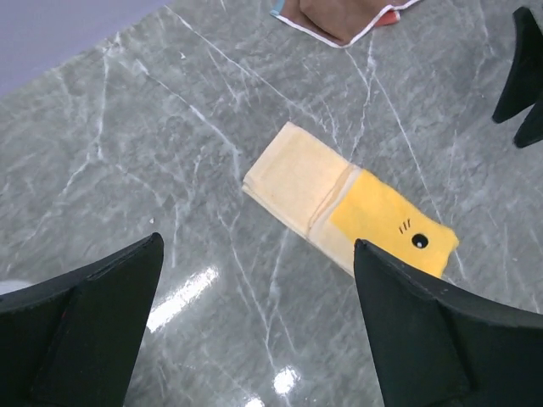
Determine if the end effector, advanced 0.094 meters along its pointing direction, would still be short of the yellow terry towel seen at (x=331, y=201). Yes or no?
Yes
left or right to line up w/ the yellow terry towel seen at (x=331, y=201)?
right
